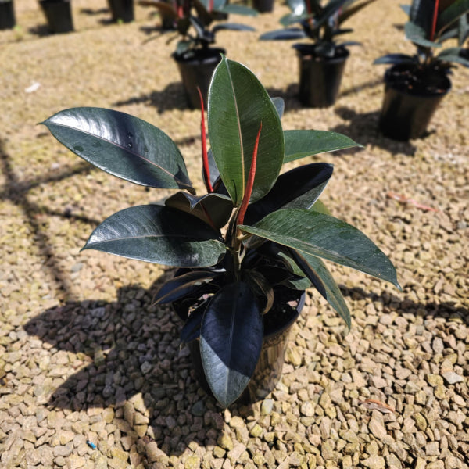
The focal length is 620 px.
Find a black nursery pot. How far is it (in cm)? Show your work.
Position in the image: (268, 349)
Endpoints: (205, 392), (304, 302)
Apparent size = √((304 − 205)² + (392 − 302)²) = 134 px
Real size ≈ 21.4 cm
Depth = focal length × real size ÷ apparent size = 620 × 21.4 ÷ 134 = 99.0 cm
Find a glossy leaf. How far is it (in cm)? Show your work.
Position in the image: (324, 240)
Endpoints: (240, 226), (395, 270)
Apparent size = √((395 − 240)² + (270 − 226)²) = 161 px
Real size ≈ 19.5 cm
Depth = focal length × real size ÷ apparent size = 620 × 19.5 ÷ 161 = 75.1 cm
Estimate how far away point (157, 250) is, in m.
0.787
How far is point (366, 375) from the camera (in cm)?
109.5
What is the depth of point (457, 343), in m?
1.124
